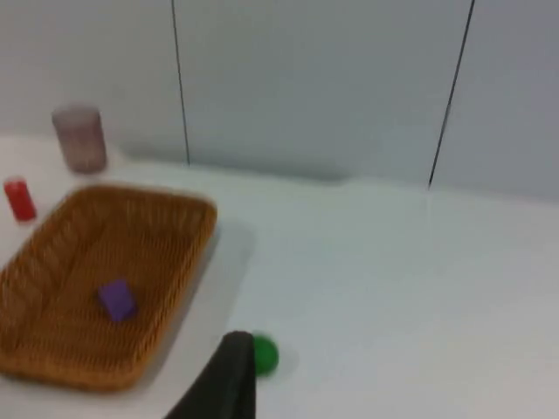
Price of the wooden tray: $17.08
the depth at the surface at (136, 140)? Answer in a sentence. Along the camera's viewing axis, the surface at (136, 140) is 909 mm out.
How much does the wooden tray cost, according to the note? $17.08
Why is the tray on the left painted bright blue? It's brown, not blue.
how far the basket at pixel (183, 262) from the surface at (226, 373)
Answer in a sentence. In the real scene, the basket at pixel (183, 262) and the surface at (226, 373) are separated by 507 mm, point to point.
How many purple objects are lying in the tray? There is one purple object in the tray.
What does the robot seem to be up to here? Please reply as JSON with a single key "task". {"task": "reaching for the green object on the table, perhaps to put it in the brown tray"}
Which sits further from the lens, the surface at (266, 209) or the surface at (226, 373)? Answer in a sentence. Of the surface at (226, 373) and the surface at (266, 209), the more remote from the camera is the surface at (266, 209).
